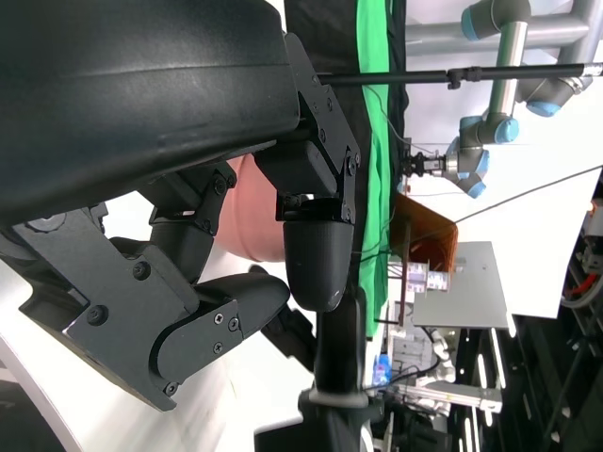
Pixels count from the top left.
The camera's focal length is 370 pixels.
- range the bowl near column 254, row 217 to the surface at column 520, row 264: 2.1 meters
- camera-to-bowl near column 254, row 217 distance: 0.3 meters
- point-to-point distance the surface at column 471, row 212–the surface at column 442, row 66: 0.8 meters
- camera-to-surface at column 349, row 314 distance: 0.3 meters
